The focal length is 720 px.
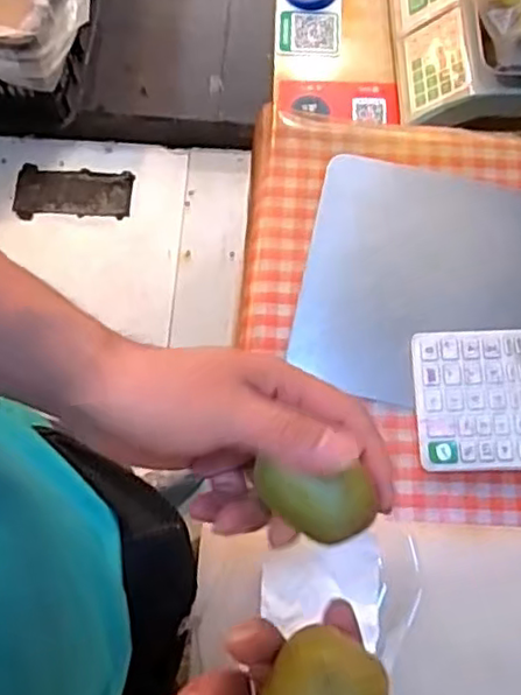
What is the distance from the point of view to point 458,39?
87.4cm

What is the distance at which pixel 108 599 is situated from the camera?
42.5cm

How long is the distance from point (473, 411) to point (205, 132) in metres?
1.184

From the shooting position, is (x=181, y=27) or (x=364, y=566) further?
(x=181, y=27)

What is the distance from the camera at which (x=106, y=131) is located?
1641 millimetres

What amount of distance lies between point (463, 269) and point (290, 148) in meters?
0.211

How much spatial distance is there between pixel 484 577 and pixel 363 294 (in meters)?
0.266

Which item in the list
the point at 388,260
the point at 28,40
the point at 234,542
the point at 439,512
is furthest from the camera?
the point at 28,40

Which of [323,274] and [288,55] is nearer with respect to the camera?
[323,274]

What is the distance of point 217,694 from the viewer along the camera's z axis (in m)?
0.307

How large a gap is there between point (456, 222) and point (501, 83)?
0.256m

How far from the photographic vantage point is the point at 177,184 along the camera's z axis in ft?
5.405

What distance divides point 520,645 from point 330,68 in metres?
0.774

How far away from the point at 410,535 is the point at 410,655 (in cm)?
8.8

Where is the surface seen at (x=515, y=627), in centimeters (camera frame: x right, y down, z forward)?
(20.2, 22.0, 57.9)

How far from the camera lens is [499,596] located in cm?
58.6

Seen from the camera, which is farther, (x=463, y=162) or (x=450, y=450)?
(x=463, y=162)

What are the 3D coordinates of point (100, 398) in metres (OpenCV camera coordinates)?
(-0.068, 0.021, 0.320)

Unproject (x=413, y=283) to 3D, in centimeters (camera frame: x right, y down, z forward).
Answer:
(14.6, -6.1, 67.9)

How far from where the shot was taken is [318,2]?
3.161ft

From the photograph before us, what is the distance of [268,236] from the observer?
69.2 cm

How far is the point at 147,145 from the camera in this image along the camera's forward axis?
1656 millimetres

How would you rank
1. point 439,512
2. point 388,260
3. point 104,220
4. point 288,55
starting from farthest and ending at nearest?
point 104,220, point 288,55, point 388,260, point 439,512
